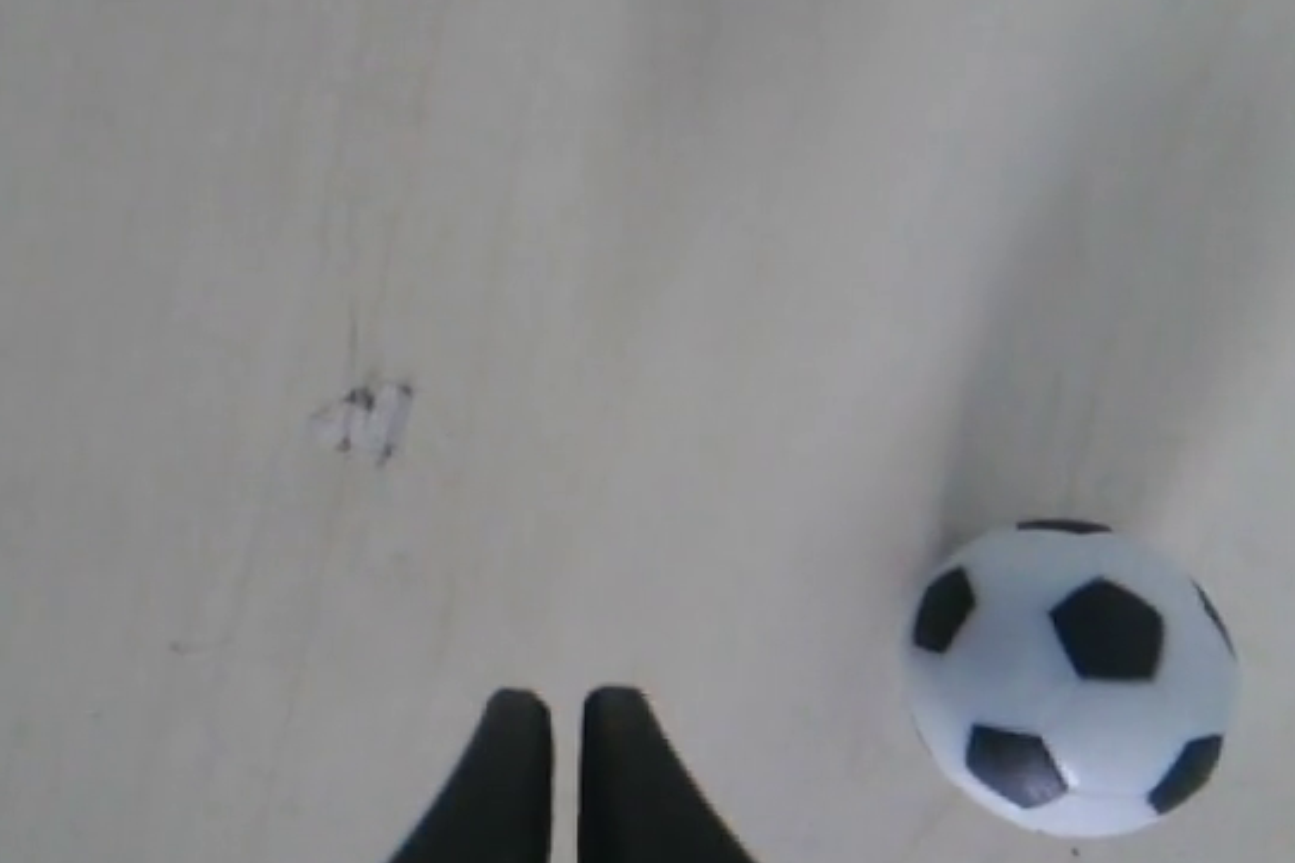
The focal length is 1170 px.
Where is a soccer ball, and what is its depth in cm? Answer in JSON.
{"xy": [1074, 680], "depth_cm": 12.2}
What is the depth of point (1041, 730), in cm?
12.3
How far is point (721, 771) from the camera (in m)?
0.155
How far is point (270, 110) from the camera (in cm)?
13.4
